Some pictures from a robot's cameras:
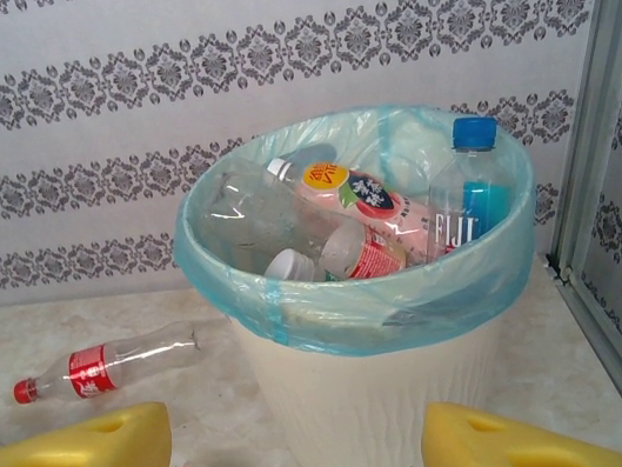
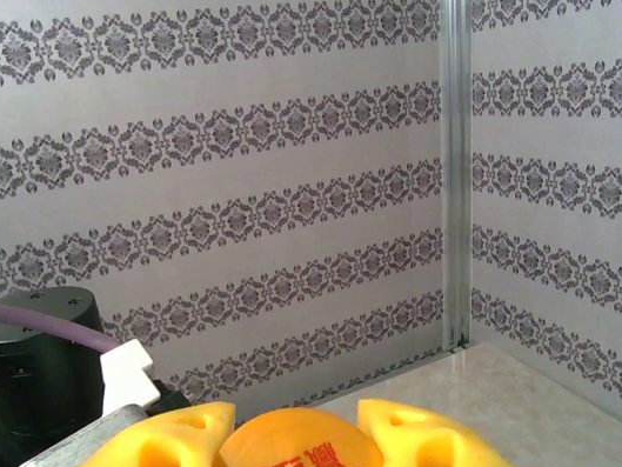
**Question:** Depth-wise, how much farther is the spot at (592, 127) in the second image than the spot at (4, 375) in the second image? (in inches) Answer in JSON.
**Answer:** {"result_in": 17.5}

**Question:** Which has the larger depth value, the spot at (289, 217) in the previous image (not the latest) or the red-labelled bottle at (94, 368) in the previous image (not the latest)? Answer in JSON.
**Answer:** {"result": "red-labelled bottle at (94, 368) in the previous image (not the latest)"}

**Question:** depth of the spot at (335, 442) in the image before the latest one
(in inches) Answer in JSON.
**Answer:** {"result_in": 15.3}

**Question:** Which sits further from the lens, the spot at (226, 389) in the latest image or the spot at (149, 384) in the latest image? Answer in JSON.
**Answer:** {"result": "spot at (226, 389) in the latest image"}

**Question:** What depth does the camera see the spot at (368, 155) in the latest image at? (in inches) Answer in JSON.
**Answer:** {"result_in": 31.4}

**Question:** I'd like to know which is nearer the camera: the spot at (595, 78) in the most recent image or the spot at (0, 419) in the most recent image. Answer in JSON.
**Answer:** {"result": "spot at (0, 419) in the most recent image"}

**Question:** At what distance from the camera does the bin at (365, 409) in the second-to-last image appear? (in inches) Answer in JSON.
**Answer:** {"result_in": 13.8}

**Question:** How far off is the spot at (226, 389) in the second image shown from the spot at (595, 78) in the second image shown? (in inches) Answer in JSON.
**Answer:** {"result_in": 28.5}

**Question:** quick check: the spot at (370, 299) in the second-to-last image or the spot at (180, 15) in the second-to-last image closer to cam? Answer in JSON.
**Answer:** {"result": "spot at (370, 299) in the second-to-last image"}

